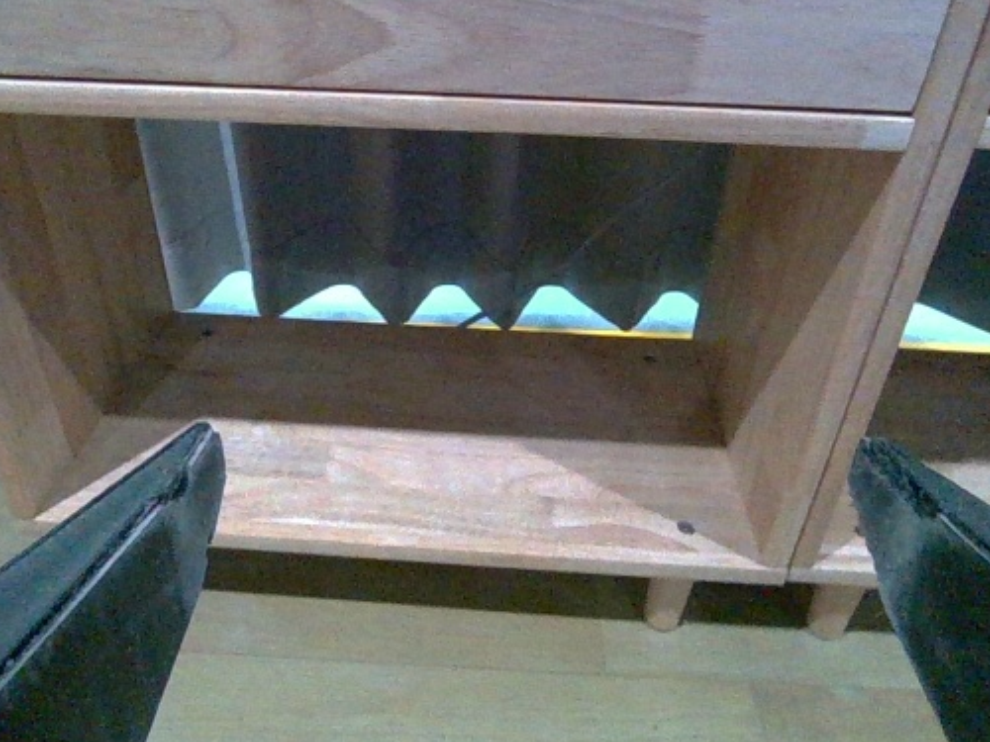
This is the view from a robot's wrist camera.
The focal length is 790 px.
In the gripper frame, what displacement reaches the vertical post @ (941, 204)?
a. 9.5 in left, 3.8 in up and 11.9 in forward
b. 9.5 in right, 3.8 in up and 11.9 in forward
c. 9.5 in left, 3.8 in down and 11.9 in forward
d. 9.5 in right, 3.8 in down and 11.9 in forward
d. 9.5 in right, 3.8 in down and 11.9 in forward

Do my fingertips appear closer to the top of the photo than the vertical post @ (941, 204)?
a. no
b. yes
a. no

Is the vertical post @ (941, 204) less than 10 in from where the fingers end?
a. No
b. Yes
a. No

